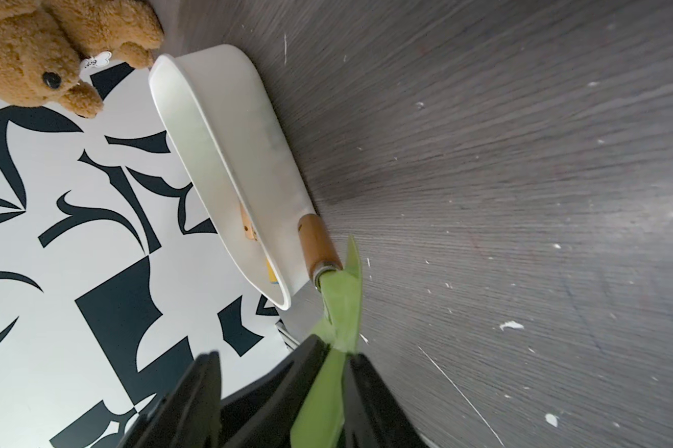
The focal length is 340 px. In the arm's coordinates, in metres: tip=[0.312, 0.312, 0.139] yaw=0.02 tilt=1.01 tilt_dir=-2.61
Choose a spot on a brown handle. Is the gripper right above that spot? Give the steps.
Brown handle: at (321, 255)
Where the gripper would land: (538, 160)
Error right in the image: about -0.056 m
Error up in the image: about -0.106 m
Image right, in the arm's axes = (cos(yaw), sin(yaw)) = (cos(0.02), sin(0.02)) = (1.000, 0.020)
Image up, in the arm's axes = (-sin(yaw), cos(yaw)) = (-0.020, 1.000)
Move = error right * image right + error up * image up = -0.056 * (1.000, 0.020) + (-0.106) * (-0.020, 1.000) = (-0.054, -0.107) m
Target = tip + move = (0.312, 0.312) + (-0.054, -0.107) = (0.258, 0.205) m
Length of the move = sqrt((-0.054)^2 + (-0.107)^2) = 0.120 m
Lined up (within 0.02 m)? 0.120 >= 0.02, so no
